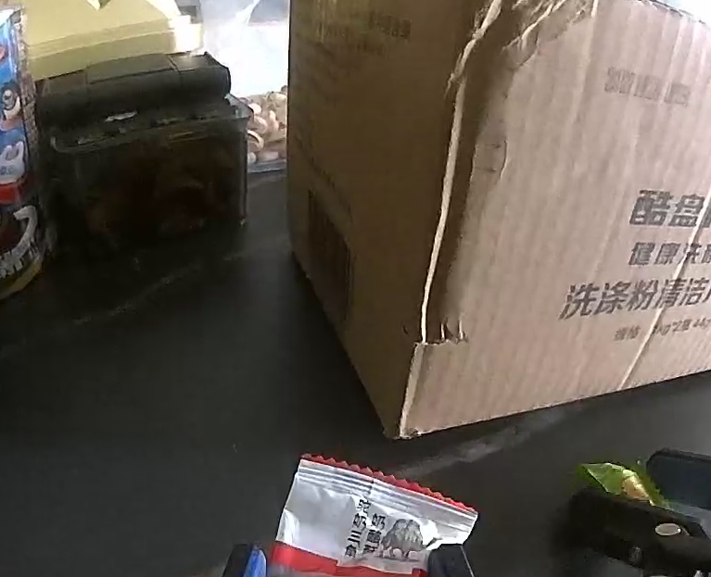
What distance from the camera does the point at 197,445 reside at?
184 mm

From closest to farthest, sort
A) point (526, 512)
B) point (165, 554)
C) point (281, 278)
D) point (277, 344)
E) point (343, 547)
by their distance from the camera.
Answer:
point (343, 547) → point (165, 554) → point (526, 512) → point (277, 344) → point (281, 278)

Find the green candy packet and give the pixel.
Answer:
(611, 481)

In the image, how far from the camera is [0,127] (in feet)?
0.698

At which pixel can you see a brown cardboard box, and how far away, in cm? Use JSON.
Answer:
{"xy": [546, 194], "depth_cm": 14.2}

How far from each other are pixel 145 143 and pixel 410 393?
0.584 feet

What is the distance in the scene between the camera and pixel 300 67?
0.225 metres

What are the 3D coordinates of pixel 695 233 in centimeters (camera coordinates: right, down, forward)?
(11.5, -2.5, 17.1)

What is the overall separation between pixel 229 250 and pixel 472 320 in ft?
0.528

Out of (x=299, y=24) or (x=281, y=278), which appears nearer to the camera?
(x=299, y=24)

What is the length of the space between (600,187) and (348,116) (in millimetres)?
82

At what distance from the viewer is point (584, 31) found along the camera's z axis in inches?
4.64

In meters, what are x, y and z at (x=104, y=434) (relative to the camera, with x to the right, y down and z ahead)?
(-0.089, 0.049, 0.183)

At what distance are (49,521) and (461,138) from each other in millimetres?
164

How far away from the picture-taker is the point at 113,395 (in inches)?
7.85

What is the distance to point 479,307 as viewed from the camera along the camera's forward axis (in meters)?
0.159

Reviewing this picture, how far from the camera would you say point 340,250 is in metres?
0.209

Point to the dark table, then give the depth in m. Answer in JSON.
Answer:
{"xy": [28, 508], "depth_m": 0.154}

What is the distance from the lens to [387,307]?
0.575ft

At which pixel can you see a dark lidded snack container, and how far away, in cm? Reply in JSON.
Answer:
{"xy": [144, 157], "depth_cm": 26.1}

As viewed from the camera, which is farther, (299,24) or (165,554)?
(299,24)
